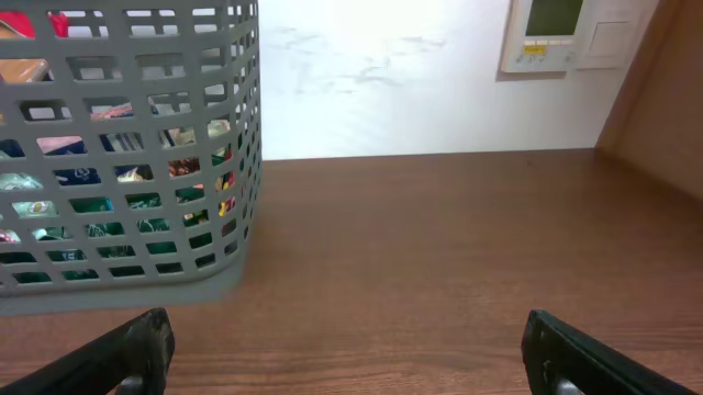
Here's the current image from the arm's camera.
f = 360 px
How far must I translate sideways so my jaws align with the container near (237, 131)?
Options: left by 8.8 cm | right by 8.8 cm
left by 8.8 cm
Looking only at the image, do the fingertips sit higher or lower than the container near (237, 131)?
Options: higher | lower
lower
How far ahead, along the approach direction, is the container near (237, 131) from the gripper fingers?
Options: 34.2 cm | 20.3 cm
20.3 cm
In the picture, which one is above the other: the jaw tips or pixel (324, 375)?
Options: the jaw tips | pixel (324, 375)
the jaw tips
